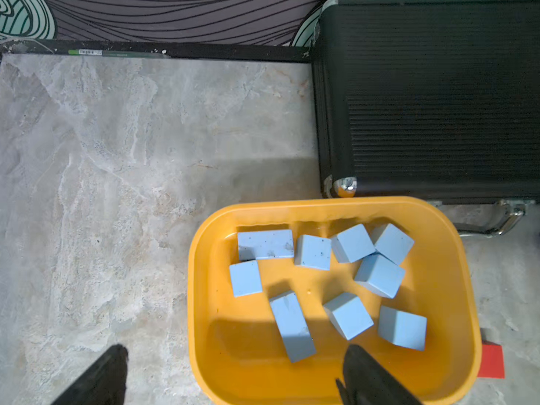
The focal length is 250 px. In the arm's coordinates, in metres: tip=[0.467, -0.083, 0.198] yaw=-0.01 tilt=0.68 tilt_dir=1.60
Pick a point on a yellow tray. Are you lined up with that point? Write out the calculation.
Yellow tray: at (247, 376)
Going straight down, the gripper lands at: (240, 297)
Error right in the picture ≈ 0.007 m
Error up in the picture ≈ -0.068 m
Picture right, in the arm's axes = (cos(yaw), sin(yaw)) = (cos(-0.01), sin(-0.01)) = (1.000, -0.010)
Picture up, in the arm's axes = (-sin(yaw), cos(yaw)) = (0.010, 1.000)
Move = error right × picture right + error up × picture up = 0.007 × (1.000, -0.010) + (-0.068) × (0.010, 1.000) = (0.006, -0.068) m
Target = tip + move = (0.467, -0.083) + (0.006, -0.068) = (0.473, -0.151) m
Distance to move = √(0.006² + (-0.068)²) = 0.068 m
Lined up (within 0.02 m)? 0.068 ≥ 0.02, so no
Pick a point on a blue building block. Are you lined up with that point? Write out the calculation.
Blue building block: at (401, 325)
Going straight down, the gripper lands at: (240, 297)
Error right in the picture ≈ 0.157 m
Error up in the picture ≈ -0.022 m
Picture right, in the arm's axes = (cos(yaw), sin(yaw)) = (cos(-0.01), sin(-0.01)) = (1.000, -0.010)
Picture up, in the arm's axes = (-sin(yaw), cos(yaw)) = (0.010, 1.000)
Move = error right × picture right + error up × picture up = 0.157 × (1.000, -0.010) + (-0.022) × (0.010, 1.000) = (0.157, -0.024) m
Target = tip + move = (0.467, -0.083) + (0.157, -0.024) = (0.624, -0.107) m
Distance to move = √(0.157² + (-0.024)²) = 0.159 m
Lined up (within 0.02 m)? 0.159 ≥ 0.02, so no
